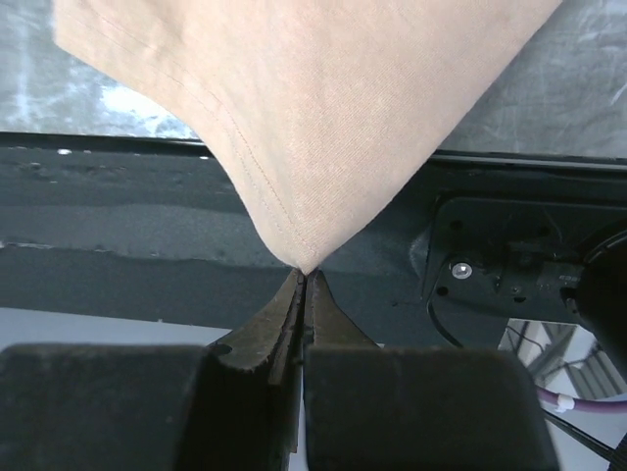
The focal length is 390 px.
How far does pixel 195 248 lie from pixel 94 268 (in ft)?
0.241

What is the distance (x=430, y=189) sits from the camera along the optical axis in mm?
188

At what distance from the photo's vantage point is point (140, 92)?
18.3cm

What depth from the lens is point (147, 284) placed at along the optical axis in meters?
0.242

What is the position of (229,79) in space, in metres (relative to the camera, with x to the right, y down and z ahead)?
(-0.038, -0.064, 0.159)

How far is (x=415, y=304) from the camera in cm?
22.1

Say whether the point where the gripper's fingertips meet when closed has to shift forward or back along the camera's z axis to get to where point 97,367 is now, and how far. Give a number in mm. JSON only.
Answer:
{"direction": "back", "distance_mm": 116}

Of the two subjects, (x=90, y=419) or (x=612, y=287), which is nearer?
(x=90, y=419)

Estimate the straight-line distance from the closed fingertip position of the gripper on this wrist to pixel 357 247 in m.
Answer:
0.066

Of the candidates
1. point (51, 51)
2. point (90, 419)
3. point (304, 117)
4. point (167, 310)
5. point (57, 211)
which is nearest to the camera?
point (90, 419)

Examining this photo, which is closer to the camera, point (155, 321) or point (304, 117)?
point (304, 117)

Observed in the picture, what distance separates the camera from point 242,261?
22.3cm

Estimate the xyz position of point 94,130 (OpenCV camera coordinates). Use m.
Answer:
(-0.118, -0.054, 0.198)

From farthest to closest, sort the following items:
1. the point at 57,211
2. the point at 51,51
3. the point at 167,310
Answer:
1. the point at 167,310
2. the point at 57,211
3. the point at 51,51

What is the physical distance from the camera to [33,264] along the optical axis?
246 millimetres

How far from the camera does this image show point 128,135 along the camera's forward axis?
197 mm

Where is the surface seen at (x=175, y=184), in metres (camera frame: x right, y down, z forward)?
(-0.078, -0.026, 0.206)

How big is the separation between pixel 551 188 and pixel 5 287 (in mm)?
340

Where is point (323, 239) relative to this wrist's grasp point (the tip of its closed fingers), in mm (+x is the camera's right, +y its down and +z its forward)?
(6, -16, 2)

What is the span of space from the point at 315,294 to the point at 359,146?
0.061 m

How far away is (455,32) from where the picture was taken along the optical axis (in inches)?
5.62

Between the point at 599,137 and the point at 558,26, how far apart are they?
0.052 m

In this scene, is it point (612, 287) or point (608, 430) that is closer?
point (612, 287)

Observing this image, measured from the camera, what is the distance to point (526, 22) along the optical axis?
0.144m

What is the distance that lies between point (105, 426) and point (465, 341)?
230 millimetres

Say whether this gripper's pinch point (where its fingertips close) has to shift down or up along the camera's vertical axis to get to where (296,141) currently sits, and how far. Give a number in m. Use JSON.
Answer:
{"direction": "up", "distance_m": 0.053}

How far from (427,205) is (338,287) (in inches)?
2.73
